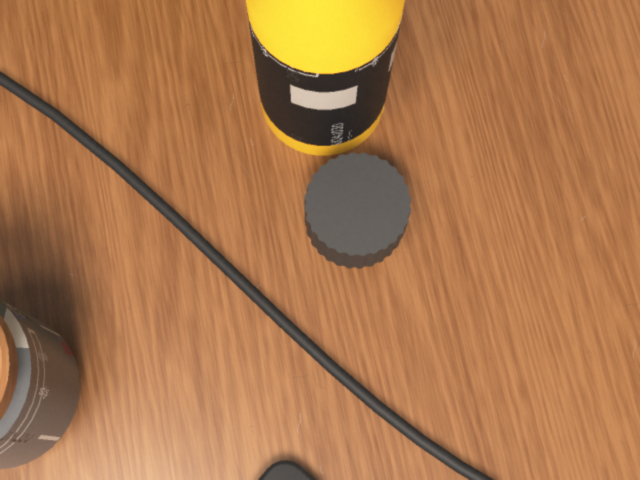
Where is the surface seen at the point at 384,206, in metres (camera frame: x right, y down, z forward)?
(0.030, -0.015, 0.444)

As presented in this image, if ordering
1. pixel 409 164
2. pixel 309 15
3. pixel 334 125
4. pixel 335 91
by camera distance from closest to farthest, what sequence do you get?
pixel 309 15 < pixel 335 91 < pixel 334 125 < pixel 409 164

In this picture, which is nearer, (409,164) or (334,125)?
(334,125)

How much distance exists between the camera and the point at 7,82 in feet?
1.58

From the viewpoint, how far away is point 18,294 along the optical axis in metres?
0.46

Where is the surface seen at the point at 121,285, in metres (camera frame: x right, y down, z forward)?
(-0.096, 0.022, 0.465)

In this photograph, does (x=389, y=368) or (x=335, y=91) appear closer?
(x=335, y=91)

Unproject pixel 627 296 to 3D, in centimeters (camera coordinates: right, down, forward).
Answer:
(14.9, 2.7, 46.5)

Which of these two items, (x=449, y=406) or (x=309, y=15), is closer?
(x=309, y=15)

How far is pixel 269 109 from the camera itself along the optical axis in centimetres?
45.4

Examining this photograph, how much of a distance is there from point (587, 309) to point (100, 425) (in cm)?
23.8

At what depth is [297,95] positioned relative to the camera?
40.8 centimetres

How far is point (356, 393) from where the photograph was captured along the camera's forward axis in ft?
1.47

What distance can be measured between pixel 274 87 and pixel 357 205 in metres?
0.07

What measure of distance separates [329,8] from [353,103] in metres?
0.08

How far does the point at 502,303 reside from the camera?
18.27 inches

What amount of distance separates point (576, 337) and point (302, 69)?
0.19m

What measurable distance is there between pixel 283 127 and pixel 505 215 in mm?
118

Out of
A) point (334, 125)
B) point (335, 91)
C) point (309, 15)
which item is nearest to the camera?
point (309, 15)

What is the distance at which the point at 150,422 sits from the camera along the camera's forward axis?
1.477 feet

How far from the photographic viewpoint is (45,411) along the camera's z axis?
0.40 meters

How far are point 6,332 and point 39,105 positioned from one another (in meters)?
0.16

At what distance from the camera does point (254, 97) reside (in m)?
0.49
